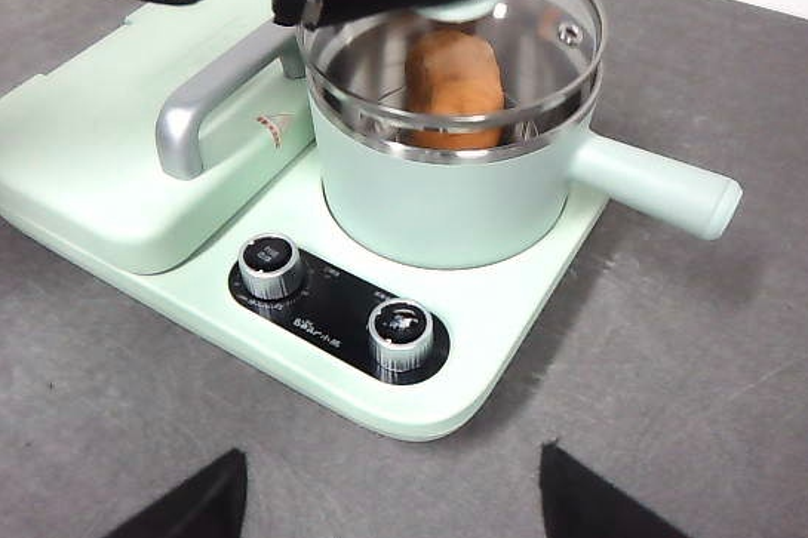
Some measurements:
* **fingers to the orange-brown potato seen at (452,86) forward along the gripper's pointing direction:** 10.4 in.
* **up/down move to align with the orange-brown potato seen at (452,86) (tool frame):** 2.1 in up.
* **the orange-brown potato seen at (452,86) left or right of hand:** Right.
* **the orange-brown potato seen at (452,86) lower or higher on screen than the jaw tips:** Higher.
